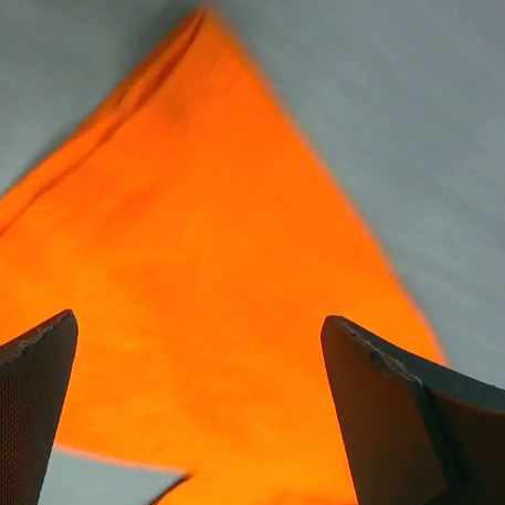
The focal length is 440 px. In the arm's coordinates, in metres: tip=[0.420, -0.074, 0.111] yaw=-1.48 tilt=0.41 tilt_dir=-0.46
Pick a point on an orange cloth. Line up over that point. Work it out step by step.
Orange cloth: at (198, 240)
Going straight down, the gripper lands at: (164, 214)
Gap right in the image ~ 0.017 m
Gap up in the image ~ -0.018 m
Image right, in the arm's axes = (cos(yaw), sin(yaw)) = (cos(-1.48), sin(-1.48)) = (0.091, -0.996)
Image up, in the arm's axes = (-sin(yaw), cos(yaw)) = (0.996, 0.091)
Move = gap right * image right + gap up * image up = 0.017 * (0.091, -0.996) + (-0.018) * (0.996, 0.091) = (-0.016, -0.019) m
Target = tip + move = (0.420, -0.074) + (-0.016, -0.019) = (0.404, -0.093) m
Distance to move = sqrt((-0.016)**2 + (-0.019)**2) = 0.025 m
Lined up to begin with (within 0.02 m)? 0.025 >= 0.02, so no
